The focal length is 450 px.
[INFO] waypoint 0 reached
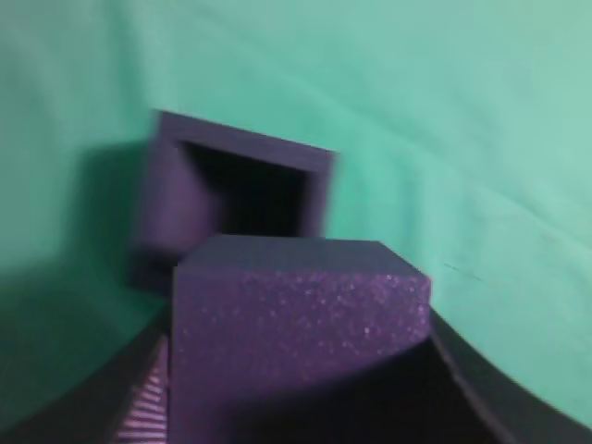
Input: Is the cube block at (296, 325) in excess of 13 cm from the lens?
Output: no
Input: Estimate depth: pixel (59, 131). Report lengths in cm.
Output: approximately 28.7 cm
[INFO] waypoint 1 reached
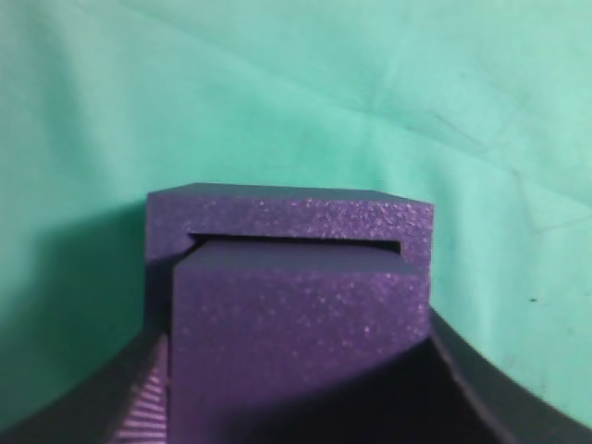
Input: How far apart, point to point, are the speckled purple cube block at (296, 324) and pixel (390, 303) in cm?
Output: approximately 1.9 cm
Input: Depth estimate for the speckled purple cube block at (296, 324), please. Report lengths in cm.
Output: approximately 8.8 cm
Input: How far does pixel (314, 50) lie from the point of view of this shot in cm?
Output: approximately 21.4 cm
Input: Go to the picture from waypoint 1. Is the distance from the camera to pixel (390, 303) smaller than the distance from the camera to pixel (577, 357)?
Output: yes
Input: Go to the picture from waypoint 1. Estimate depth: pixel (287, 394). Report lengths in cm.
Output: approximately 8.9 cm
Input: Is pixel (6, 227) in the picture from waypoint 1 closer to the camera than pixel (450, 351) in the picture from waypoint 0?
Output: no
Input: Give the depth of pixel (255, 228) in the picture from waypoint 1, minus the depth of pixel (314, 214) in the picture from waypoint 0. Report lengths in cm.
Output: -8.6 cm
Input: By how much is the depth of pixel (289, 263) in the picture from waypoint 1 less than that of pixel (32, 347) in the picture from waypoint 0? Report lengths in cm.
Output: 19.5 cm
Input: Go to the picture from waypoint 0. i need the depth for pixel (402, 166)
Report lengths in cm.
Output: approximately 27.5 cm
